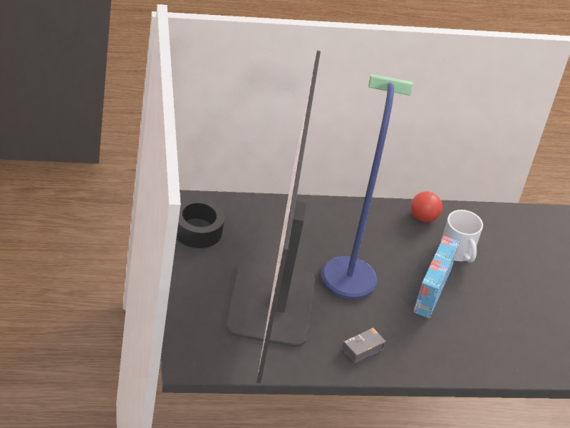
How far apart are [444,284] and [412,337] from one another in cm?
17.2

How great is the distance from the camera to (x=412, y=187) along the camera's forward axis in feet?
12.793

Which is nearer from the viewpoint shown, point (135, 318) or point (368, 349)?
point (368, 349)

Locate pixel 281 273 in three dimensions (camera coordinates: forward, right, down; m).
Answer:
(2.643, -0.006, 0.107)

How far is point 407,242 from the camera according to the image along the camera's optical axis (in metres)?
3.331

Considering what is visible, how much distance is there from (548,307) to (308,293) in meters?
0.540

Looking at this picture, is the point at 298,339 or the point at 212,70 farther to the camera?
the point at 212,70

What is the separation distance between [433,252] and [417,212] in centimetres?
10.4

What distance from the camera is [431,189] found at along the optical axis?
3.911 metres

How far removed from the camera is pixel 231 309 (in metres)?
3.090

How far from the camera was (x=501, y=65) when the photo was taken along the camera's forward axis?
11.941ft

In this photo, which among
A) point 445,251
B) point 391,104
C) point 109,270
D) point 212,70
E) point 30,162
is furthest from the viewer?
point 30,162

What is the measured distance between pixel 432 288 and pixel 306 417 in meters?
0.946

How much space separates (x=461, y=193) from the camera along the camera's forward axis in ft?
12.905

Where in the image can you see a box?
(363, 345)

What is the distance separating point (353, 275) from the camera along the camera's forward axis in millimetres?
3203

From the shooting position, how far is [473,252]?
127.94 inches

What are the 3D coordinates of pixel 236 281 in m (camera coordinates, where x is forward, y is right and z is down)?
(3.151, -0.105, 0.144)
